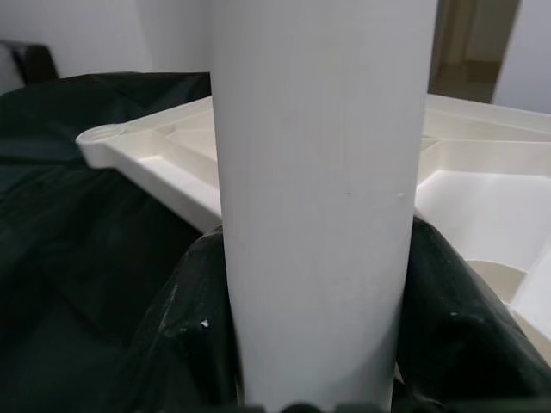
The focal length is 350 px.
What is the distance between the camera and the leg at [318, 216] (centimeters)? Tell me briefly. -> Somewhere near 6 cm.
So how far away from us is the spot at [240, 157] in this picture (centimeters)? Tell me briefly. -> Maybe 6 cm.
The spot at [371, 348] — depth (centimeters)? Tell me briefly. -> Looks like 6 cm.
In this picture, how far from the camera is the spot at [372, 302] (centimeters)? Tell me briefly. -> 6 cm.
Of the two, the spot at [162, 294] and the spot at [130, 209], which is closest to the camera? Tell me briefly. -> The spot at [162, 294] is closer.
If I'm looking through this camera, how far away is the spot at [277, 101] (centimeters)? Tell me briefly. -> About 5 cm.
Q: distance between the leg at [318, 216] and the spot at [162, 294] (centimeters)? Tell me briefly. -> Close to 3 cm.
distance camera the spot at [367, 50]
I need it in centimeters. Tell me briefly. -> Looks like 5 cm.
